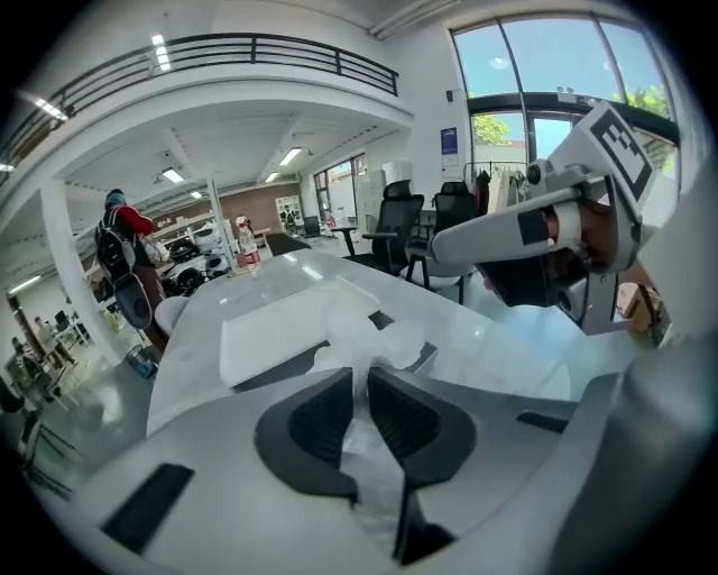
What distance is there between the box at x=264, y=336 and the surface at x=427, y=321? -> A string stretched from the box at x=264, y=336 to the surface at x=427, y=321 would measure 30.2 centimetres.
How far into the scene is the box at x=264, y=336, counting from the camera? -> In camera coordinates, the box at x=264, y=336 has a depth of 23.1 centimetres.
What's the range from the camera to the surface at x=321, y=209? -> Looking through the camera, the surface at x=321, y=209 is about 509.5 centimetres away.
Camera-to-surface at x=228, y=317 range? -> The camera is separated from the surface at x=228, y=317 by 41.0 centimetres.
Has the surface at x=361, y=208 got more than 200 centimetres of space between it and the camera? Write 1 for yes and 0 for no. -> 1
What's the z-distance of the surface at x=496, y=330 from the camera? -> The camera is separated from the surface at x=496, y=330 by 27.5 centimetres.
